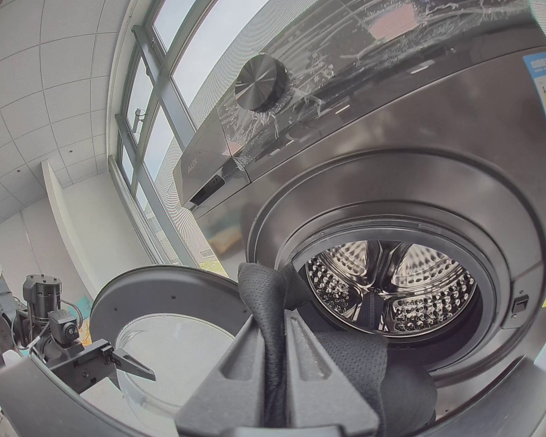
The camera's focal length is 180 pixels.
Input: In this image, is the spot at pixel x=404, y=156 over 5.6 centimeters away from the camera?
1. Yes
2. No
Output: 1. Yes
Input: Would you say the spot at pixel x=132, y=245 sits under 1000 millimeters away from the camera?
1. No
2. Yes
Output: 1. No
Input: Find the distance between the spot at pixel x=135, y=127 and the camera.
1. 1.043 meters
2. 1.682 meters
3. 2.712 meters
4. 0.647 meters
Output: 2. 1.682 meters
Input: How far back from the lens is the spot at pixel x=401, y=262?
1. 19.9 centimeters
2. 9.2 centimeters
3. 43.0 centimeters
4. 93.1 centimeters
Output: 3. 43.0 centimeters
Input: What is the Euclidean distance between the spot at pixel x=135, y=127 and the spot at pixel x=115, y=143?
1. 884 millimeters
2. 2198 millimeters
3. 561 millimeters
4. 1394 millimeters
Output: 4. 1394 millimeters
